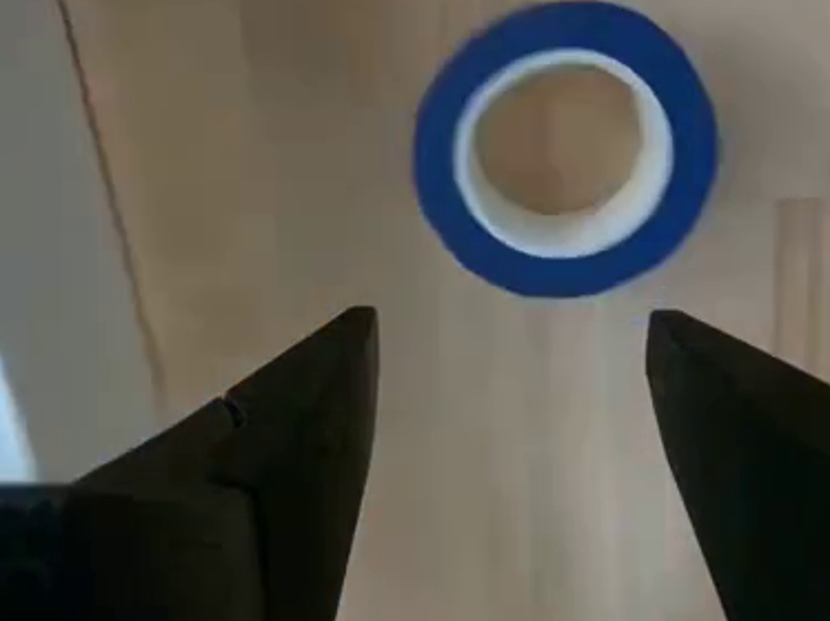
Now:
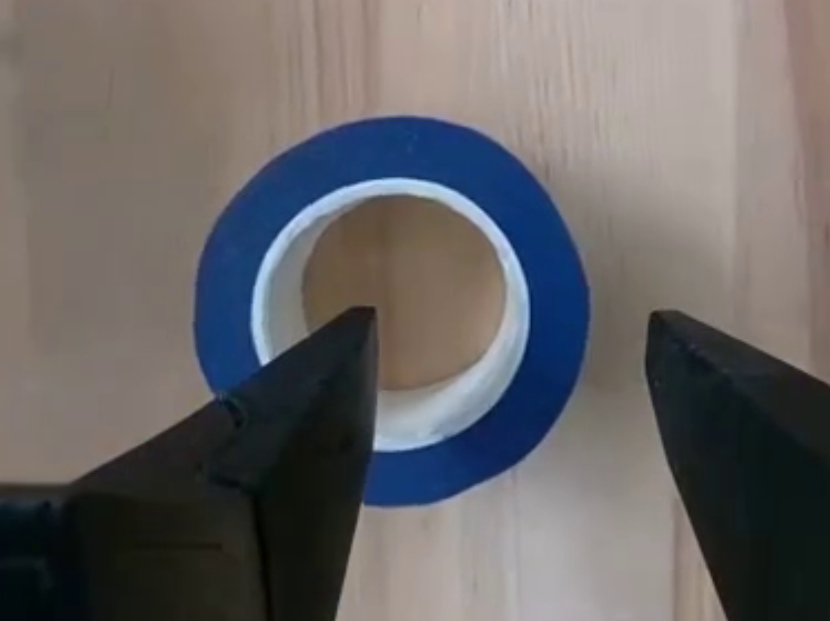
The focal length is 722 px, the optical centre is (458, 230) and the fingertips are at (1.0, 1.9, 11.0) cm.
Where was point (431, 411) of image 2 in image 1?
[589, 230]
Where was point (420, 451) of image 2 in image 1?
[582, 259]
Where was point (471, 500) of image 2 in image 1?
[616, 290]
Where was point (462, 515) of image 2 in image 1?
[609, 302]
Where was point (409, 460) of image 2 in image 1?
[573, 265]
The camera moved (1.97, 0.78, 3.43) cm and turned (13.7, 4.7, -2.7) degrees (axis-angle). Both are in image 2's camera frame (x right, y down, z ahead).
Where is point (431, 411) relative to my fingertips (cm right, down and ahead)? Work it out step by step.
Same point in image 1: (589, 230)
Lens distortion: small
Without the rotation = (589, 230) rotated by (-13.7, -4.7, 2.7) degrees = (527, 410)
Parallax in x = 527 − 431 = 96 px
Pixels from centre = 527 − 458 = 69 px
Depth = (focal length × move right − pixels from centre × move ahead) ÷ parallax = (722 × 1.97 − 69 × 3.43) ÷ 96 = (1422.34 − 236.67) ÷ 96 = 1185.67 ÷ 96 = 12.4 cm
Right of the camera = (x − centre x) × depth ÷ focal length = (431 − 458) × 12.4 ÷ 722 = -0.5 cm
Down from the camera = (y − centre y) × depth ÷ focal length = (411 − 230) × 12.4 ÷ 722 = 3.1 cm
Offset = (right, down, depth) − fingertips = (-0.5, 3.1, 12.4) − (1.0, 1.9, 11.0) = (-1.5, 1.2, 1.4) cm
Between the fingers? maybe
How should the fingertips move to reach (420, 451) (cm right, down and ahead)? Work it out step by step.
Same point in image 1: (582, 259)
Lens distortion: small
Without the rotation = (582, 259) rotated by (-13.7, -4.7, 2.7) degrees = (520, 440)
Parallax in x = 520 − 420 = 100 px
Pixels from centre = 520 − 458 = 62 px
Depth = (focal length × move right − pixels from centre × move ahead) ÷ parallax = (722 × 1.97 − 62 × 3.43) ÷ 100 = (1422.34 − 212.66) ÷ 100 = 1209.68 ÷ 100 = 12.1 cm
Right of the camera = (x − centre x) × depth ÷ focal length = (420 − 458) × 12.1 ÷ 722 = -0.6 cm
Down from the camera = (y − centre y) × depth ÷ focal length = (451 − 230) × 12.1 ÷ 722 = 3.7 cm
Offset = (right, down, depth) − fingertips = (-0.6, 3.7, 12.1) − (1.0, 1.9, 11.0) = (-1.6, 1.8, 1.1) cm
Between the fingers? no
